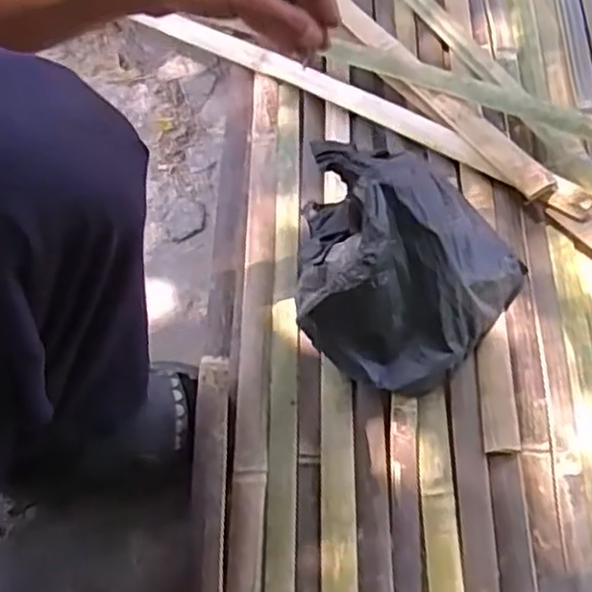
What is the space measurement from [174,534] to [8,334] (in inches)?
16.28

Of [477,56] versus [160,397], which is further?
[477,56]

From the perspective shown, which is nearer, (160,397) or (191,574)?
(191,574)

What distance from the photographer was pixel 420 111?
75.9 centimetres

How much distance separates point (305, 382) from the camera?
0.67 m

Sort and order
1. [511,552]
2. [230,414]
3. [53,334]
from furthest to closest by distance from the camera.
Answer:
[230,414] → [511,552] → [53,334]

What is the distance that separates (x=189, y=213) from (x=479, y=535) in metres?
0.47

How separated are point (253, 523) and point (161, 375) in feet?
0.58

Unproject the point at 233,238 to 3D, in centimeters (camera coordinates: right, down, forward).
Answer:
(-6.8, -6.3, 73.9)

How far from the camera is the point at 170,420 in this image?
2.219ft

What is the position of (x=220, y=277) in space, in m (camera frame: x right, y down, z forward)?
(-0.080, -0.020, 0.718)

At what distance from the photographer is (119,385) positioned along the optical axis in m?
0.55

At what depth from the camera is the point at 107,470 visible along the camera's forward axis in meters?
0.67

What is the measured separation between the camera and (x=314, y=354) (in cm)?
67.9

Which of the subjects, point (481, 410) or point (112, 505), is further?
point (112, 505)

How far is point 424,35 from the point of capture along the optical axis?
0.85m

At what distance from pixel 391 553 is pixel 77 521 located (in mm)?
332

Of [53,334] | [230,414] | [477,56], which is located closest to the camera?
[53,334]

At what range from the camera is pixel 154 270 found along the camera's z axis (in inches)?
31.80

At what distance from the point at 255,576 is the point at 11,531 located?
283mm

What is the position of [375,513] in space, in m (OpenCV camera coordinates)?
(0.067, 0.186, 0.605)

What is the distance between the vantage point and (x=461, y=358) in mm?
640

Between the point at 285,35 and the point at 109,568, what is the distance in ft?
1.72
